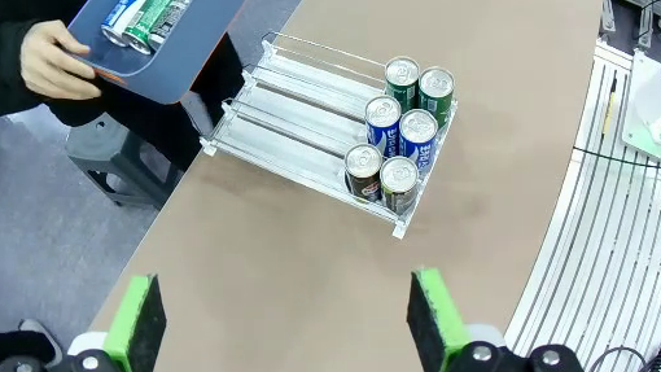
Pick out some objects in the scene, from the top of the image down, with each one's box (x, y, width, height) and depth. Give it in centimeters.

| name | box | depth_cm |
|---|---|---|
| white metal rack | [202, 34, 256, 204] | 82.6 |
| green soda can | [385, 57, 35, 56] | 65.8 |
| green soda can | [419, 67, 36, 61] | 63.7 |
| blue soda can | [365, 96, 37, 62] | 63.8 |
| blue soda can | [399, 109, 39, 65] | 61.6 |
| gray plastic stool | [66, 114, 114, 92] | 147.9 |

